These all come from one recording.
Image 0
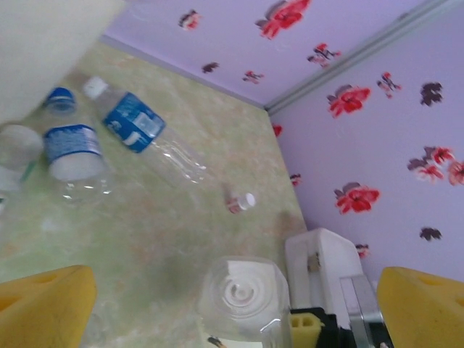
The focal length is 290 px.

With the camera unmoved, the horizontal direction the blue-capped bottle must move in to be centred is right.
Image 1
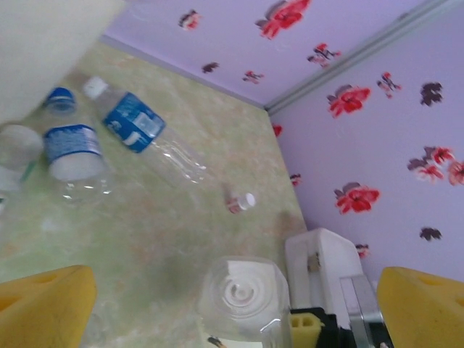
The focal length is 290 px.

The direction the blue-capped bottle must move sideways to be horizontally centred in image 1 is right.
